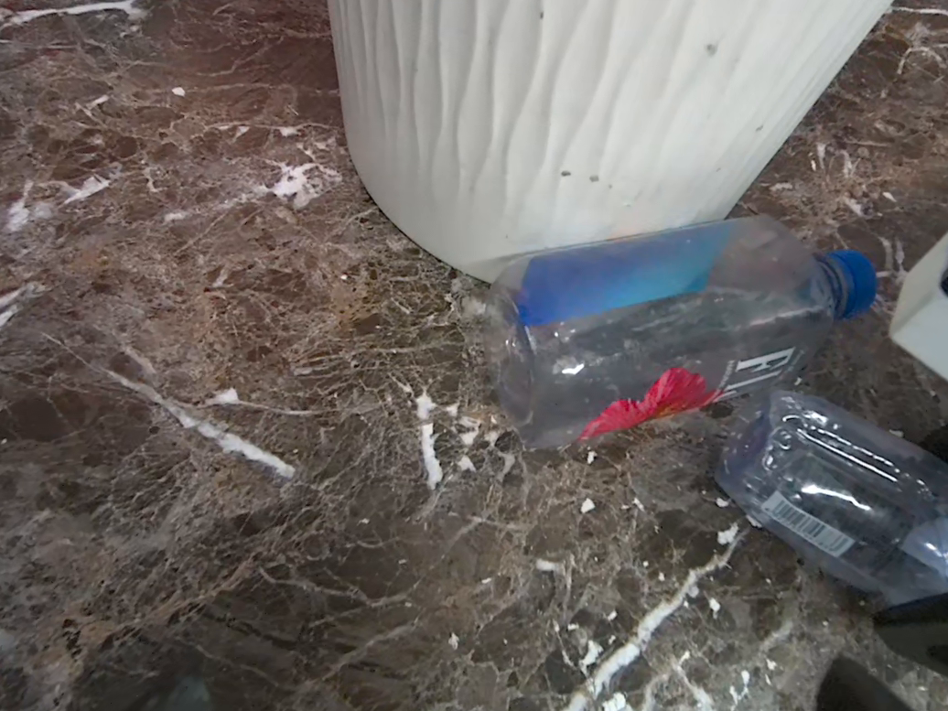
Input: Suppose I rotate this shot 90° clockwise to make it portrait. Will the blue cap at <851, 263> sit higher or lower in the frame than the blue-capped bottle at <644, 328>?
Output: lower
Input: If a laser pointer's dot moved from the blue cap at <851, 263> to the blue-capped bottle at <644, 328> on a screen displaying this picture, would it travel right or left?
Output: left
